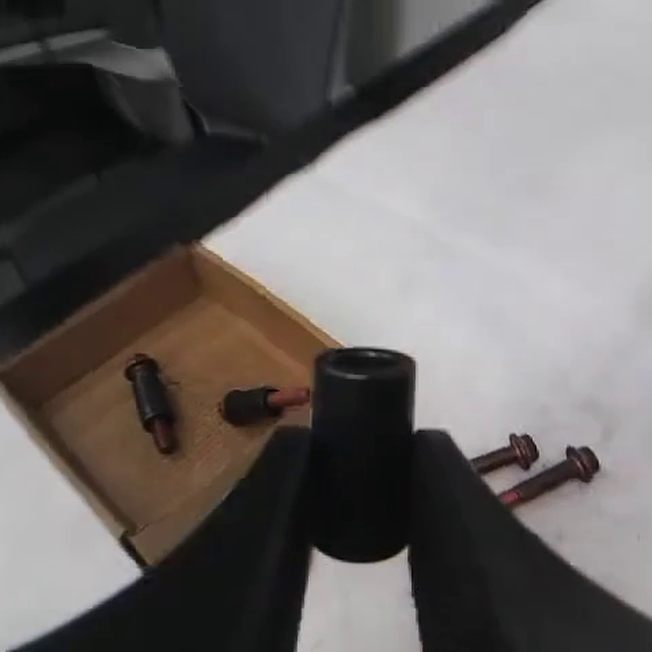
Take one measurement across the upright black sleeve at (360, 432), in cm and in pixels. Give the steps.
Actual size ≈ 3.6 cm
Edge pixels: (353, 562), (366, 347)
Size in pixels = √((366 − 353)² + (562 − 347)²) = 215 px
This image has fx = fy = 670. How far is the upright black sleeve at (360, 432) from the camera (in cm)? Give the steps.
Distance = focal length × actual size / size in pixels = 670 × 3.6 / 215 = 11.2 cm
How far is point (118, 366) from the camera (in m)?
0.45
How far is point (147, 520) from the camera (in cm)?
36.8
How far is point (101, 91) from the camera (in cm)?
196.8
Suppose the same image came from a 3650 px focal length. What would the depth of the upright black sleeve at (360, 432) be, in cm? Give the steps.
Distance = focal length × actual size / size in pixels = 3650 × 3.6 / 215 = 61.1 cm
